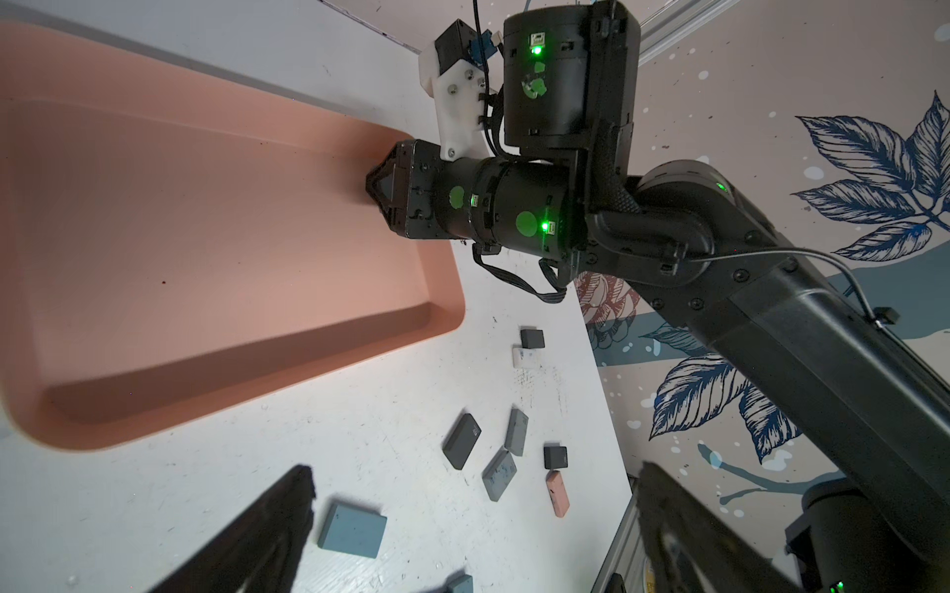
**Question:** On a round trip from its current spot to the grey eraser at 516,435 and back, does the gripper's return leg head left in the camera view?
**Answer:** yes

**Question:** To make the pink eraser at 555,483's bounding box enclose the blue-grey eraser at 354,528 as well, do you extend it on the right or left side?
**Answer:** left

**Question:** Comparing closeness to the camera, which of these claims is accurate: the blue-grey eraser at 354,528 is nearer or the pink eraser at 555,483 is nearer?
**Answer:** the blue-grey eraser is nearer

**Question:** To move the pink eraser at 555,483 onto the spot of the blue-grey eraser at 354,528 by the shortest path, which way does it go in the image, right or left?
**Answer:** left

**Question:** Could a small leftward step, from the camera's view, help line the gripper up with the grey eraser at 516,435?
**Answer:** no

**Question:** Would the pink eraser at 555,483 need a longer hook than the blue-grey eraser at 354,528 to pull it in to the camera?
**Answer:** yes

